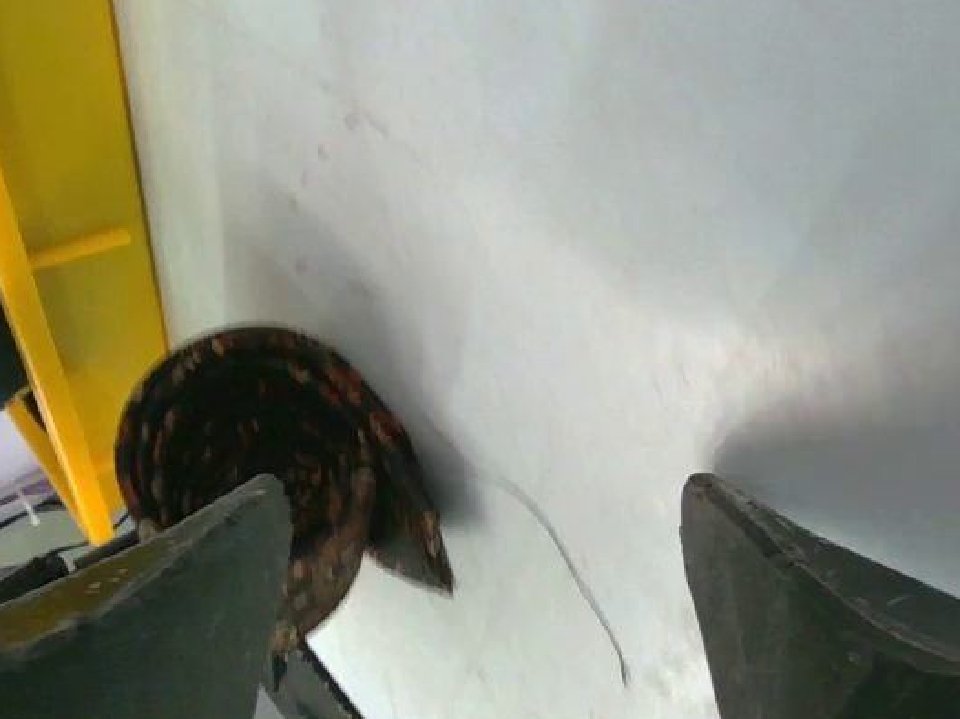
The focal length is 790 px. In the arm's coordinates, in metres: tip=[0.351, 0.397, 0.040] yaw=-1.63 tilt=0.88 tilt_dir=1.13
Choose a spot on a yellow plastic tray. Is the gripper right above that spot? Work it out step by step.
Yellow plastic tray: pixel (8, 17)
Going straight down, the gripper lands at: (598, 419)
Offset right in the image ≈ -0.208 m
Offset up in the image ≈ 0.063 m
Image right, in the arm's axes = (cos(yaw), sin(yaw)) = (cos(-1.63), sin(-1.63)) = (-0.059, -0.998)
Image up, in the arm's axes = (-sin(yaw), cos(yaw)) = (0.998, -0.059)
Move = offset right × image right + offset up × image up = -0.208 × (-0.059, -0.998) + 0.063 × (0.998, -0.059) = (0.075, 0.204) m
Target = tip + move = (0.351, 0.397) + (0.075, 0.204) = (0.426, 0.601) m
Distance to move = √(0.075² + 0.204²) = 0.217 m
Lined up (within 0.02 m)? 0.217 ≥ 0.02, so no
